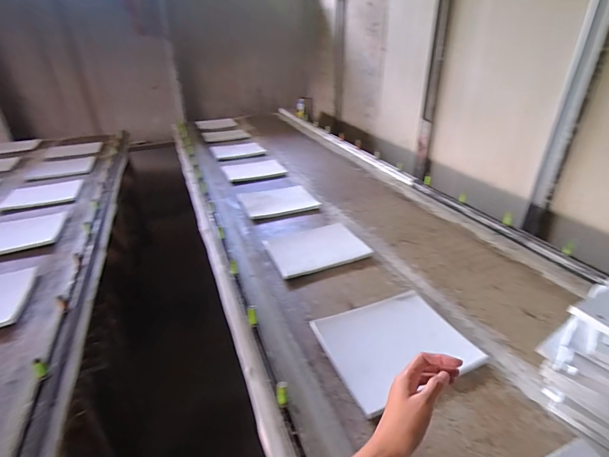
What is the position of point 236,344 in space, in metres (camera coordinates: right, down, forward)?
(-0.145, 0.246, 0.711)

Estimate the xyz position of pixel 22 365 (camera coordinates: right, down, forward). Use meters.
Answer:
(-0.580, 0.281, 0.686)

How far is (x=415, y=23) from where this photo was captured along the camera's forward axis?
1.91 m

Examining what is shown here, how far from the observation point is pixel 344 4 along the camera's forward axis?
2.43 m

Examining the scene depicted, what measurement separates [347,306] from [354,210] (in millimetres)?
533

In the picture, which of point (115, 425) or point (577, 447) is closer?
point (577, 447)

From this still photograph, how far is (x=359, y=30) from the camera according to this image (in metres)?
2.28

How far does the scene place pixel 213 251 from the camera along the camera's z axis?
3.276 feet

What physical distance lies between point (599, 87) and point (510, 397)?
107.9 cm

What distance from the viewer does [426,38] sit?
1.90 metres

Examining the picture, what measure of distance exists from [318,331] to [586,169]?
1.16 m

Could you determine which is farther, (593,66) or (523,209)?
(523,209)

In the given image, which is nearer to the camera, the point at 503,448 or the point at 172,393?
the point at 503,448

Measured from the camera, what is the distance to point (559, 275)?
897 mm

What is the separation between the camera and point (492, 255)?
964 mm

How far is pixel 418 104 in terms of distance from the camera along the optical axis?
6.871 ft

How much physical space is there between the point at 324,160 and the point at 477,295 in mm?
1150

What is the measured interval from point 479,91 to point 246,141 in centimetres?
125.5

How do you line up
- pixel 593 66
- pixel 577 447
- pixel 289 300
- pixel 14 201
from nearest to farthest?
pixel 577 447 → pixel 289 300 → pixel 593 66 → pixel 14 201

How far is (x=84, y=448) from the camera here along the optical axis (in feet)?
3.55

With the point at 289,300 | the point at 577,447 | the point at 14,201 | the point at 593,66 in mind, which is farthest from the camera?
the point at 14,201

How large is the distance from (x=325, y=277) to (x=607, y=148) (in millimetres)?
1074

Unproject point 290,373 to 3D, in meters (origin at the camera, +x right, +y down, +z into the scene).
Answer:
(-0.026, 0.267, 0.617)
